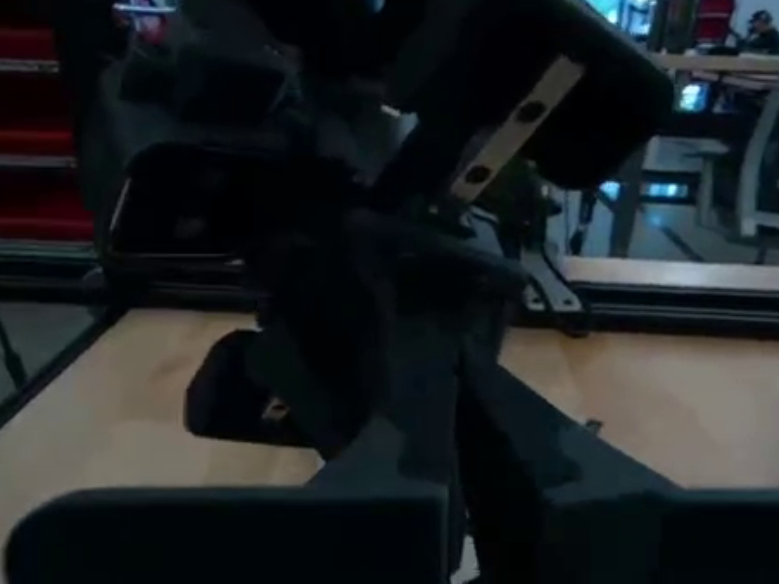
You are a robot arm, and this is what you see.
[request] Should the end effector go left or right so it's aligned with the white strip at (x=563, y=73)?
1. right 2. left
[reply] 1
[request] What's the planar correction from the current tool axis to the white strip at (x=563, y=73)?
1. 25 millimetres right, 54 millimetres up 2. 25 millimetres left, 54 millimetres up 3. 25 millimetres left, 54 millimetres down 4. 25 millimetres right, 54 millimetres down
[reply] 1
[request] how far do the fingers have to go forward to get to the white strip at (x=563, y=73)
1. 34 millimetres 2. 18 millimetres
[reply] 1
